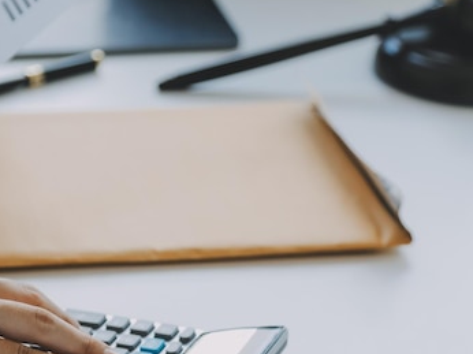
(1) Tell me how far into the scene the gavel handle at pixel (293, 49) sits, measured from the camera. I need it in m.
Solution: Approx. 1.212 m
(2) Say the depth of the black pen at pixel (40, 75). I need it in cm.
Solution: Approx. 120.8 cm
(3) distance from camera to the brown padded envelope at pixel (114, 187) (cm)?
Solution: Approx. 108.1 cm
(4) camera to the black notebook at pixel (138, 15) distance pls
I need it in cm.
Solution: Approx. 131.4 cm
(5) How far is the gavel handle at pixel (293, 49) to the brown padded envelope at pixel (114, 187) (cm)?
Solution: Approx. 19.7 cm
